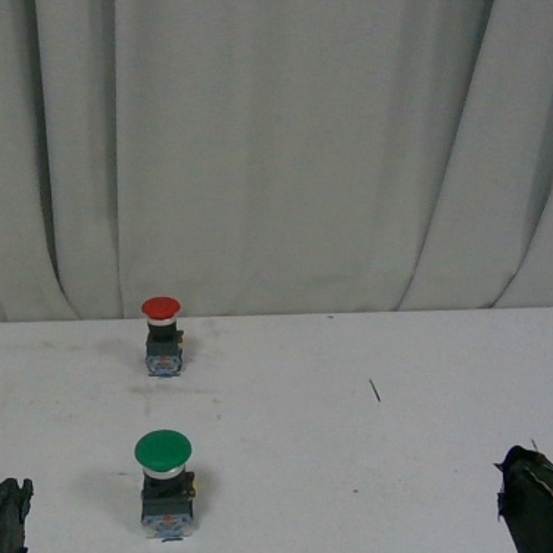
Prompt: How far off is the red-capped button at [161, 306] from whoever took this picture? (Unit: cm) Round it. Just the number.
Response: 57

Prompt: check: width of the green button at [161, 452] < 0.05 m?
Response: Yes.

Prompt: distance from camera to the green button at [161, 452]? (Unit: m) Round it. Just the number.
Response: 0.39

